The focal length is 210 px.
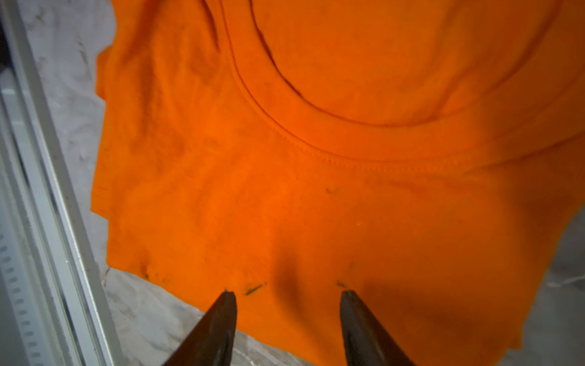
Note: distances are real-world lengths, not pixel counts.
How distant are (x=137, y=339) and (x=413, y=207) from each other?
0.234m

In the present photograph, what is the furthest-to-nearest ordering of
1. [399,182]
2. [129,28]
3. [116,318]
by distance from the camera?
[116,318]
[129,28]
[399,182]

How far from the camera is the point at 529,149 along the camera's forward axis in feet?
0.268

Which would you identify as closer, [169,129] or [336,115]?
[336,115]

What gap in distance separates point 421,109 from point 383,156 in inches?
0.92

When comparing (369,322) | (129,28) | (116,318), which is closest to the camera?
(369,322)

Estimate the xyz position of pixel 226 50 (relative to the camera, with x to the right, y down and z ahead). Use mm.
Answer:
(-36, -67, 113)

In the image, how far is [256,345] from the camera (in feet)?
0.476

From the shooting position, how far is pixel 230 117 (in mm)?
116

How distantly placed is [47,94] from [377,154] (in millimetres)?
275

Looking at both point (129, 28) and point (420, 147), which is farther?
point (129, 28)

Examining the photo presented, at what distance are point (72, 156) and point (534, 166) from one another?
0.303m

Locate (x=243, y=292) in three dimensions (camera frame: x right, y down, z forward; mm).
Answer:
(-28, 58, 119)

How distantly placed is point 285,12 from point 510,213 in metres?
0.129

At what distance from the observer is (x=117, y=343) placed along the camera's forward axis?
0.185m

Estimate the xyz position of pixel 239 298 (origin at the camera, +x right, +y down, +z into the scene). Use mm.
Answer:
(-31, 62, 121)

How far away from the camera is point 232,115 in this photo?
4.55 inches

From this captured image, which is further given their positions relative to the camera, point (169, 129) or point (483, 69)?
point (169, 129)

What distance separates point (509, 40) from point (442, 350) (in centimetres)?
12.5

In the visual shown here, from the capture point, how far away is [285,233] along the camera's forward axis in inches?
4.45

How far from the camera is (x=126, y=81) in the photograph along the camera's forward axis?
0.126m

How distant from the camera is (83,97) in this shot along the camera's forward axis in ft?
0.553

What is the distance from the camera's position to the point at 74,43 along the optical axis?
0.166 metres
